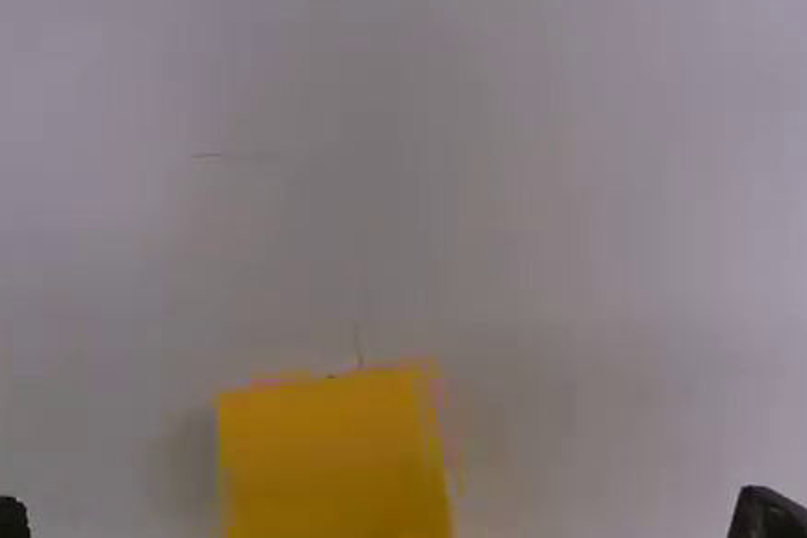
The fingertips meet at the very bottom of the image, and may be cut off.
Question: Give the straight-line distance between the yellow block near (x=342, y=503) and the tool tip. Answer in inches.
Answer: 0.3 inches

